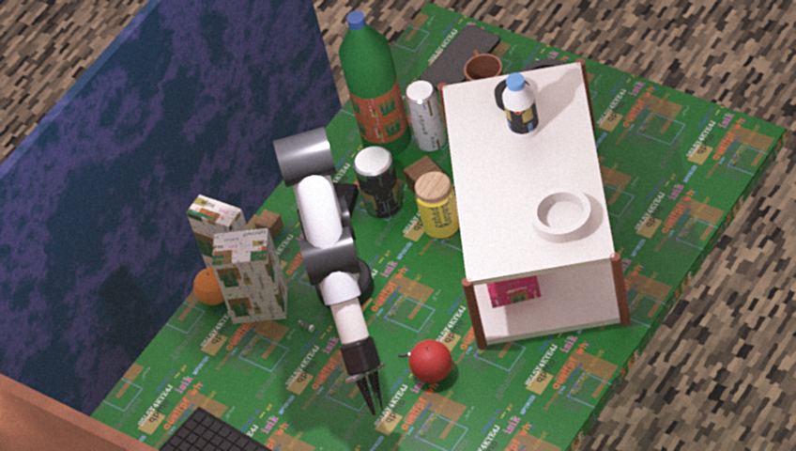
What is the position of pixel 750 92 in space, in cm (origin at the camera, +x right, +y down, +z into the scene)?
(76.9, -29.0, 526.3)

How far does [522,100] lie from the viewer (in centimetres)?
392.9

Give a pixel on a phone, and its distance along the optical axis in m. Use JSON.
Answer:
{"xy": [459, 55], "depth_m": 4.370}

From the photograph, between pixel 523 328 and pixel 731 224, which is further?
pixel 731 224

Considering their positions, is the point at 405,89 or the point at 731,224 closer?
the point at 405,89

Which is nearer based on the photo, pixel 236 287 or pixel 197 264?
pixel 236 287

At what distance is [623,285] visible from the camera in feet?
12.651

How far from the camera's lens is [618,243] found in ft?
13.266

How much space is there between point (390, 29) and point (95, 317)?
1.378 metres

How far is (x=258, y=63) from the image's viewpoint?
464.2 cm

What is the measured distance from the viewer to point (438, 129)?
4.209m

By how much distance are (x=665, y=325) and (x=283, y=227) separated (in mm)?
1047

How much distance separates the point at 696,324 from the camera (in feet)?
16.049

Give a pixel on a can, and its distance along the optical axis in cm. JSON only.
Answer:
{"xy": [377, 182], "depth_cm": 408.8}

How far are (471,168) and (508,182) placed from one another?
71mm

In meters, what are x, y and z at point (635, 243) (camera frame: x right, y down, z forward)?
(0.396, 0.031, 4.037)

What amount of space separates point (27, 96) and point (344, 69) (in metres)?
1.713

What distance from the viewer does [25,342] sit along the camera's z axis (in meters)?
4.309

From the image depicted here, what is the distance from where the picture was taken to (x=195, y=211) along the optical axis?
13.196ft
